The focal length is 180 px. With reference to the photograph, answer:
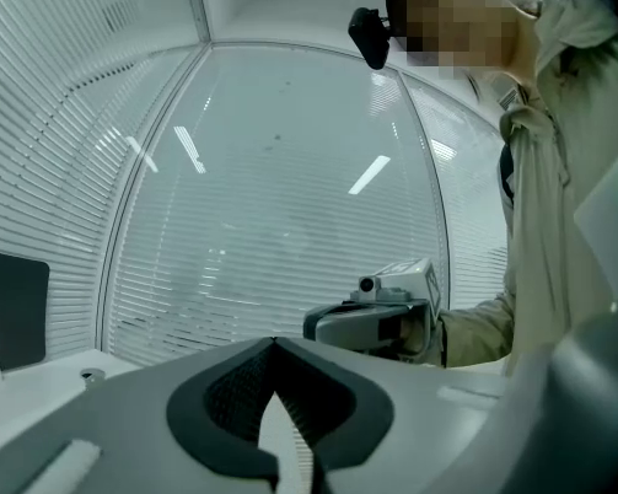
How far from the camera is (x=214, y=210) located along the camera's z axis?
51.5cm

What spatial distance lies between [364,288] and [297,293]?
1.023ft

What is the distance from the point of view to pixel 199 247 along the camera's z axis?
19.04 inches

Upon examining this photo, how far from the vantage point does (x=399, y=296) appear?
192mm

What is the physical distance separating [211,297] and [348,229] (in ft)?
1.51

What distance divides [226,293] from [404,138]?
3.165ft

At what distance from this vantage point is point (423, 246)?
0.64 metres

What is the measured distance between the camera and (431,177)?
737 millimetres

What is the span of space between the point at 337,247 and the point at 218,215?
377 millimetres

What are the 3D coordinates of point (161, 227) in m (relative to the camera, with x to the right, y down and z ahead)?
(-0.456, -0.063, 0.468)

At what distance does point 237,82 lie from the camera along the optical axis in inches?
25.65

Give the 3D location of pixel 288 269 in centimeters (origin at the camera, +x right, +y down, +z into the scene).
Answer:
(-5.9, 6.5, 52.4)

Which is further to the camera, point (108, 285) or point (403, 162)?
point (403, 162)

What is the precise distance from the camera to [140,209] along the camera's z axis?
0.46m

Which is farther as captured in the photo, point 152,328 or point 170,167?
point 170,167

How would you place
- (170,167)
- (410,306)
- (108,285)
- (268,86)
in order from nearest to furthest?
1. (410,306)
2. (108,285)
3. (170,167)
4. (268,86)

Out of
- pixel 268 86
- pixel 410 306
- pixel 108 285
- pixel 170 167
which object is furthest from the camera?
pixel 268 86

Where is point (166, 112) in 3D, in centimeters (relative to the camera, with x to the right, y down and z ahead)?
(-57.7, -58.6, 54.2)

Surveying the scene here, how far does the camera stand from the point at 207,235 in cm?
49.5

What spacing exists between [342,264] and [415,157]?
0.61m

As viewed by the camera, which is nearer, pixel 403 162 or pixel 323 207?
pixel 323 207

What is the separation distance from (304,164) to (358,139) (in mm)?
271

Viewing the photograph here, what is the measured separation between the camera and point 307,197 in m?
0.58
